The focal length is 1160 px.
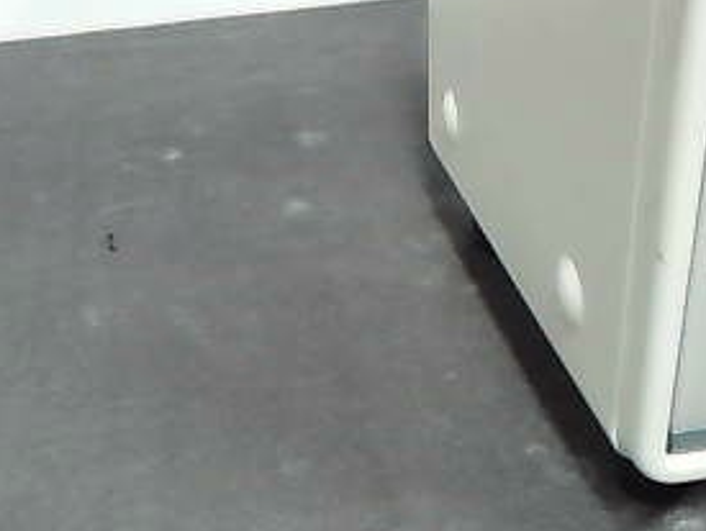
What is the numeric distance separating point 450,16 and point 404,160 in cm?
12.3

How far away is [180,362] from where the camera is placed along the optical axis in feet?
1.250

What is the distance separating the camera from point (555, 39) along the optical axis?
11.56 inches

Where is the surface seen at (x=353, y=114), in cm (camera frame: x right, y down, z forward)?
(0.0, -7.2, 56.6)

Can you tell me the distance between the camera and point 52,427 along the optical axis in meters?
0.353

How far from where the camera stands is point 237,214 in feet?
1.564

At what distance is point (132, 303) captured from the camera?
417mm

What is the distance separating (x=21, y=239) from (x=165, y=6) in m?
0.272

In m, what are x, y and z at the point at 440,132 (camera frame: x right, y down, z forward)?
(0.031, -0.048, 0.429)

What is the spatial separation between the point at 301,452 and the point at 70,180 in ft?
0.755

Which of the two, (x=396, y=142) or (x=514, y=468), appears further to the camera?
(x=396, y=142)

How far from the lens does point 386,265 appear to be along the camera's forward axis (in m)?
0.433

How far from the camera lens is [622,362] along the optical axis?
0.902 feet

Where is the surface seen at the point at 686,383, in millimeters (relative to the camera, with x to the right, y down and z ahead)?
(76, 27, 268)

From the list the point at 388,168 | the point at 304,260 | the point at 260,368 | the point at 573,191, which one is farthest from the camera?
the point at 388,168

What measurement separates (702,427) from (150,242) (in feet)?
0.820

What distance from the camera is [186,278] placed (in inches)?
17.04

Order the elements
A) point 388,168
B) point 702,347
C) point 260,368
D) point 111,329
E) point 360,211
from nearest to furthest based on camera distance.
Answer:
point 702,347, point 260,368, point 111,329, point 360,211, point 388,168

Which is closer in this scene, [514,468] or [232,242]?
[514,468]

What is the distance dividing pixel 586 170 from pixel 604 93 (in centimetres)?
2.3

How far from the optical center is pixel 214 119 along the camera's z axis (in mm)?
568

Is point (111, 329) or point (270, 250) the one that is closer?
point (111, 329)

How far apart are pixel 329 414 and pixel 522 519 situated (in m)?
0.072
